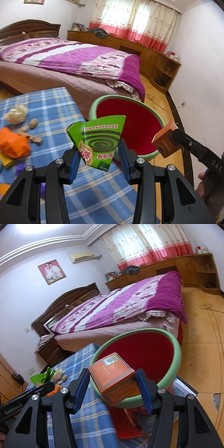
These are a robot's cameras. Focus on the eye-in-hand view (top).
3D distance between the blue plaid tablecloth @ (54, 110) and the pale crumpled wad @ (15, 114) (meters):
0.13
the spot at (132, 176) depth (meters):
0.07
camera-to-pale crumpled wad @ (15, 114) distance (meters):
0.19
3D distance between the orange box @ (165, 140) and the spot at (45, 151) (meters):
0.25
3D distance between the spot at (123, 103) and the crumpled green mosquito-coil carton @ (98, 138) (meters):
0.30
the spot at (155, 47) → the spot at (132, 176) length (meters):
3.44
